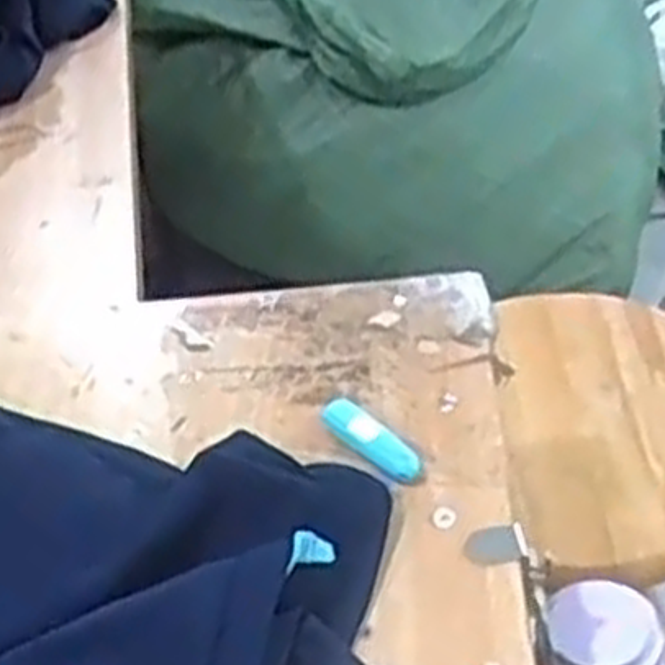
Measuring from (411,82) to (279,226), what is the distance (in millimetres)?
253

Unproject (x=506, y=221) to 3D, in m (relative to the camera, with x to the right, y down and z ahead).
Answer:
(0.230, -0.144, 1.727)

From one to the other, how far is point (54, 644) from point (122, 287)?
31.4 cm

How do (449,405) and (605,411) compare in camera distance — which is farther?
(605,411)

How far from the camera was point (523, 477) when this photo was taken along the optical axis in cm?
92.3

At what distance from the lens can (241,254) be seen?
1749 millimetres

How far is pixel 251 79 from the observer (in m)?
1.575

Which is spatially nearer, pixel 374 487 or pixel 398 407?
pixel 374 487

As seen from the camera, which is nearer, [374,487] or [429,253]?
[374,487]

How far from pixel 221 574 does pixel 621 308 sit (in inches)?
21.20

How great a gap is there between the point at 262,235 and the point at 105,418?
3.332 ft

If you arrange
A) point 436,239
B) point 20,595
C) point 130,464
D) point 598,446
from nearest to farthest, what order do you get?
point 20,595 → point 130,464 → point 598,446 → point 436,239

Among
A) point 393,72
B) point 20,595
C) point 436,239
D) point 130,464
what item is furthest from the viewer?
point 436,239

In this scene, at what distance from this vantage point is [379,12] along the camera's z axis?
5.116ft

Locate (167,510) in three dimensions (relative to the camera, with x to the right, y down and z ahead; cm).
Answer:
(-8.1, 8.8, 62.7)

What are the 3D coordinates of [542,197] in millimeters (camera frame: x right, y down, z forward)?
(276, -175, 1718)

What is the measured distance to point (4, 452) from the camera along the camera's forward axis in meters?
0.670

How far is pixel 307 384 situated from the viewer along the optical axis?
0.722 metres

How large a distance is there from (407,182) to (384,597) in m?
1.094

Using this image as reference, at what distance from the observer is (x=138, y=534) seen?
2.045 ft

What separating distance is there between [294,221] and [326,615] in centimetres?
113.8

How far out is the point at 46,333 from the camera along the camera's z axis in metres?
0.768

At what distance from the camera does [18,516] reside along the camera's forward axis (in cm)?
63.4
